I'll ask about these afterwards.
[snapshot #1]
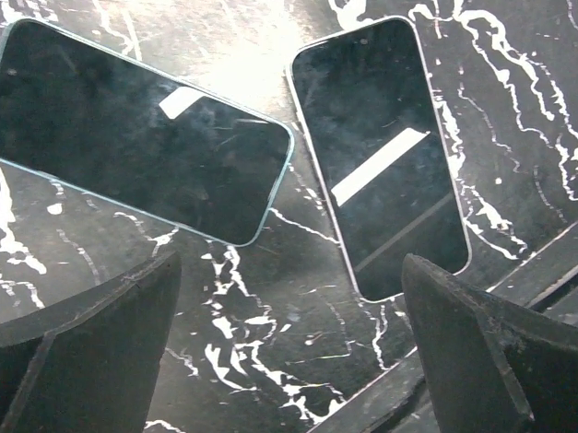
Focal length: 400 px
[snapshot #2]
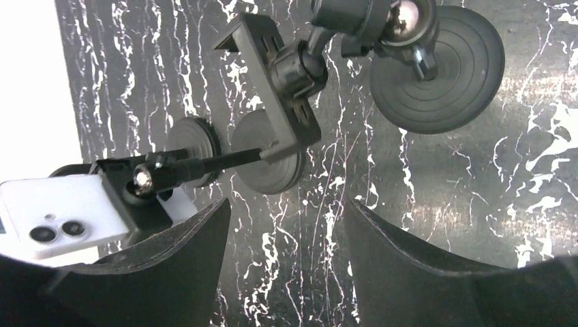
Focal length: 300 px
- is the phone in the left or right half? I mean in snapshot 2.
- Left
